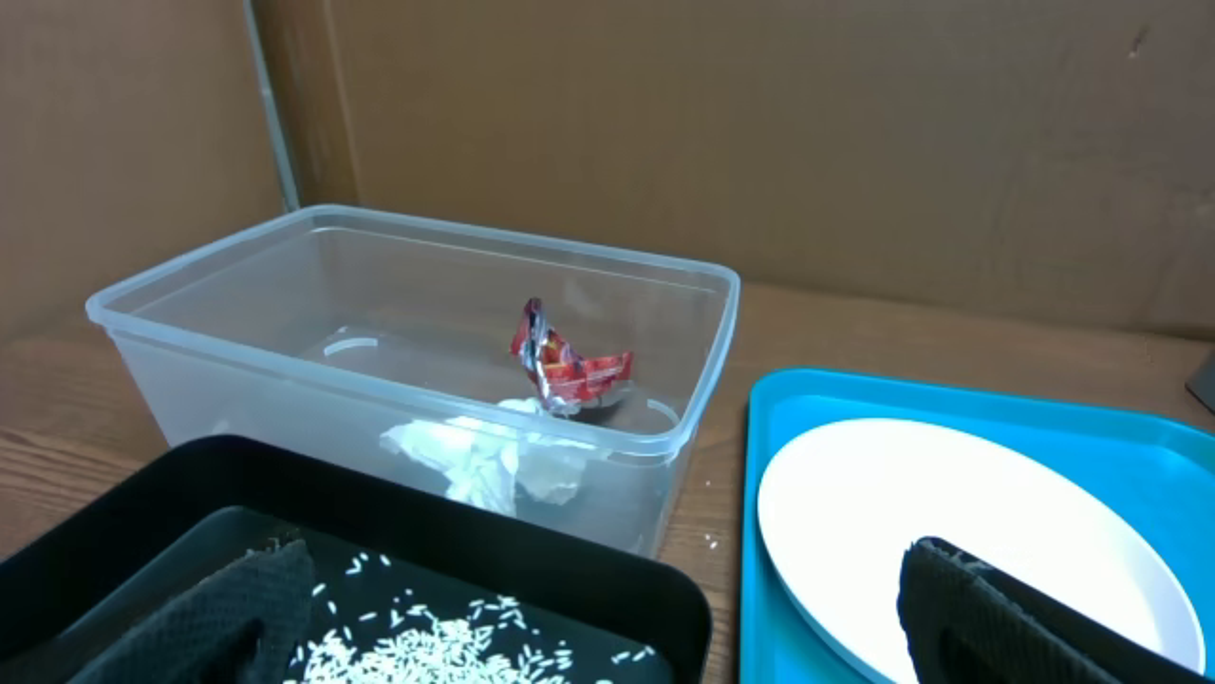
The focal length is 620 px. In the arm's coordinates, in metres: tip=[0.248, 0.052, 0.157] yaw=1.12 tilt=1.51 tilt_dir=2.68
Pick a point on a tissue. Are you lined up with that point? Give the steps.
Tissue: at (475, 456)
Spot straight below the gripper: below the image
Offset right in the image ≈ -0.052 m
Offset up in the image ≈ 0.146 m
Image right, in the arm's axes = (cos(yaw), sin(yaw)) = (cos(1.12), sin(1.12)) = (0.436, 0.900)
Image up, in the arm's axes = (-sin(yaw), cos(yaw)) = (-0.900, 0.436)
Move = offset right · image right + offset up · image up = -0.052 · (0.436, 0.900) + 0.146 · (-0.900, 0.436) = (-0.154, 0.017) m
Goal = tip + move = (0.248, 0.052) + (-0.154, 0.017) = (0.094, 0.069) m
Distance to move = √((-0.154)² + 0.017²) = 0.155 m
Lined up (within 0.02 m)? 0.155 ≥ 0.02, so no
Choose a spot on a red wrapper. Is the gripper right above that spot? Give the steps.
Red wrapper: at (566, 371)
Spot straight below the gripper: below the image
Offset right in the image ≈ -0.016 m
Offset up in the image ≈ 0.218 m
Image right, in the arm's axes = (cos(yaw), sin(yaw)) = (cos(1.12), sin(1.12)) = (0.436, 0.900)
Image up, in the arm's axes = (-sin(yaw), cos(yaw)) = (-0.900, 0.436)
Move = offset right · image right + offset up · image up = -0.016 · (0.436, 0.900) + 0.218 · (-0.900, 0.436) = (-0.203, 0.081) m
Goal = tip + move = (0.248, 0.052) + (-0.203, 0.081) = (0.045, 0.133) m
Distance to move = √((-0.203)² + 0.081²) = 0.219 m
Lined up (within 0.02 m)? 0.219 ≥ 0.02, so no
